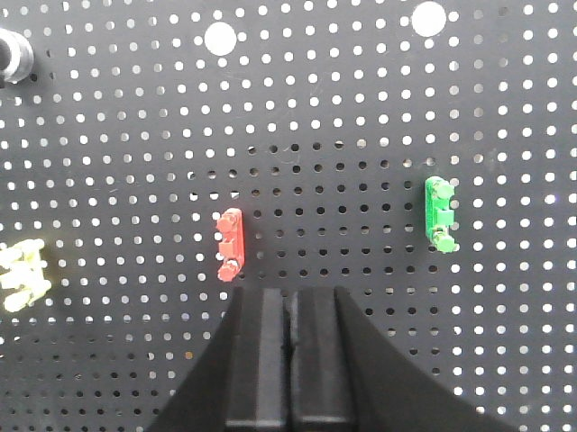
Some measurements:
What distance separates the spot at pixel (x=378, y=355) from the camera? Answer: about 8.2 cm
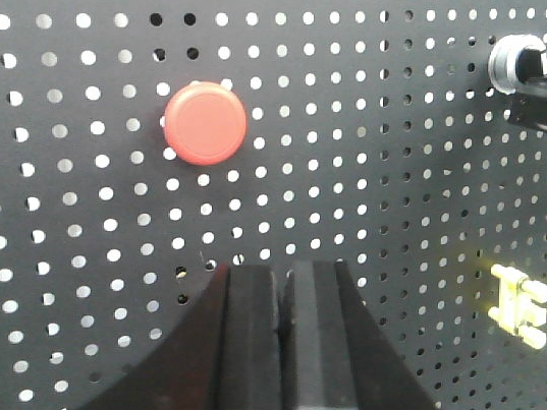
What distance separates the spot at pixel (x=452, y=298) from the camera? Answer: about 35.6 cm
